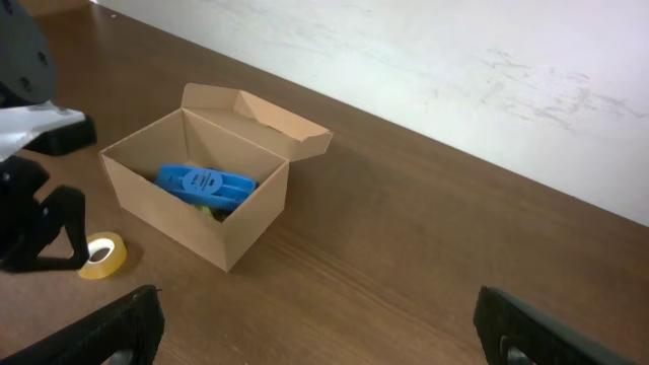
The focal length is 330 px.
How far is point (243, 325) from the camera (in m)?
0.379
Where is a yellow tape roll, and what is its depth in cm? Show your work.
Position in the image: (97, 269)
Endpoints: (98, 278), (110, 232)
Size in the image = sqrt((110 - 98)^2 + (278 - 232)^2) = 48 px
True size ≈ 5.6 cm
Distance = focal length * true size / size in the image = 330 * 5.6 / 48 = 38.5 cm
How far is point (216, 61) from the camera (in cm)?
81.2
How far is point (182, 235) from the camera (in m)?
0.421
